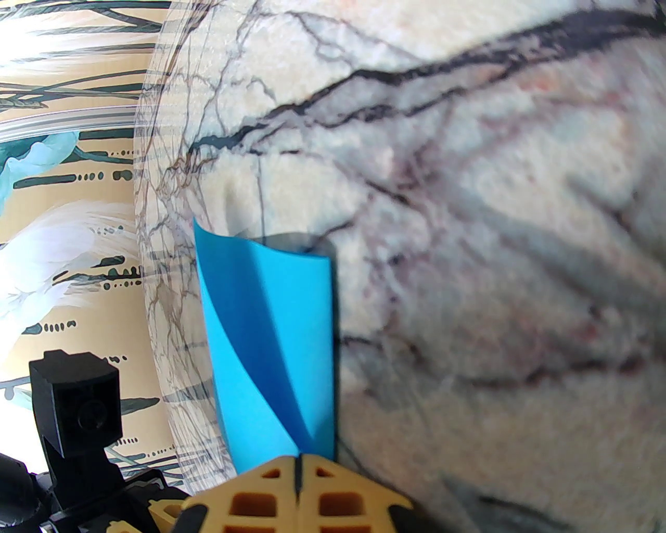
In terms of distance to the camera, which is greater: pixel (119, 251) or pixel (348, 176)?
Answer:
That would be pixel (119, 251).
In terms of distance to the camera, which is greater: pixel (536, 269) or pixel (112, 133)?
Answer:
That would be pixel (112, 133).
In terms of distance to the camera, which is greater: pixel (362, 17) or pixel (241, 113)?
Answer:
That would be pixel (241, 113).
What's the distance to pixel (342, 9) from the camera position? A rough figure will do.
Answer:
Approximately 0.06 metres.
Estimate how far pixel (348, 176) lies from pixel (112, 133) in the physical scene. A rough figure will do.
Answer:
roughly 0.69 metres
